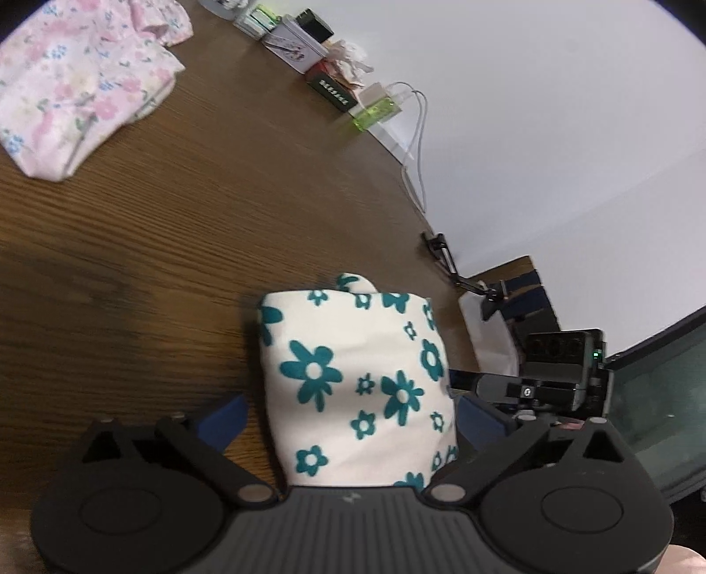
wooden table (x, y)	column 198, row 212
